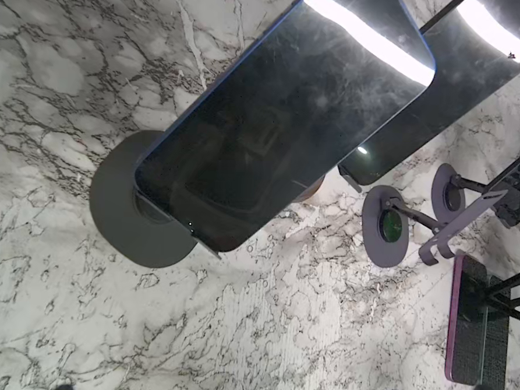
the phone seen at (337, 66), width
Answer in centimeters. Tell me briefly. The breadth of the phone seen at (337, 66) is about 6.7cm.
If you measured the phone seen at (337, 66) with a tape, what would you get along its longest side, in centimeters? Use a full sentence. The span of the phone seen at (337, 66) along its longest direction is 13.9cm.
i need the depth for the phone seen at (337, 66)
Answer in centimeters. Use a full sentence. The distance between the camera and the phone seen at (337, 66) comes out to 17.2cm.
